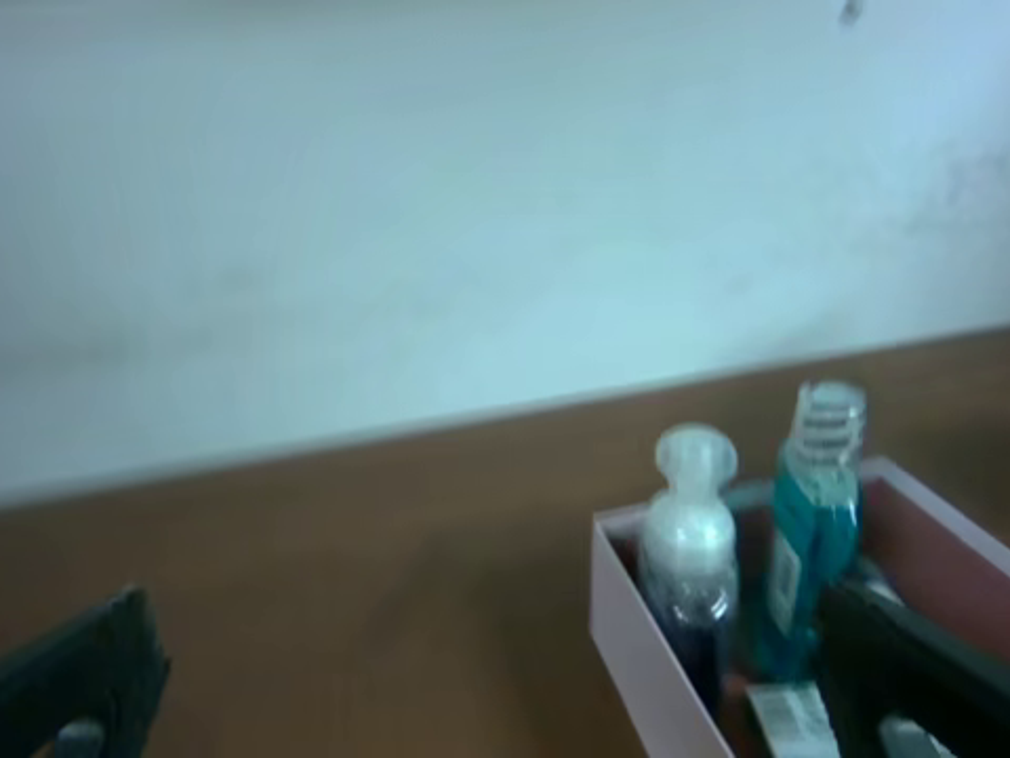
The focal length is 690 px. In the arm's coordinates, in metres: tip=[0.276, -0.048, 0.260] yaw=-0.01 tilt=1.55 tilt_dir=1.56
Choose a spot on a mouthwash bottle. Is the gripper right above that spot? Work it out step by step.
Mouthwash bottle: pixel (817, 487)
Where the gripper would land: below the image
Error right in the image ≈ 0.153 m
Error up in the image ≈ 0.207 m
Image right, in the arm's axes = (cos(yaw), sin(yaw)) = (cos(-0.01), sin(-0.01)) = (1.000, -0.010)
Image up, in the arm's axes = (-sin(yaw), cos(yaw)) = (0.010, 1.000)
Move = error right * image right + error up * image up = 0.153 * (1.000, -0.010) + 0.207 * (0.010, 1.000) = (0.155, 0.205) m
New position = tip + move = (0.276, -0.048) + (0.155, 0.205) = (0.431, 0.157) m
Length of the move = sqrt(0.155^2 + 0.205^2) = 0.257 m
Lined up (within 0.02 m)? 0.257 >= 0.02, so no
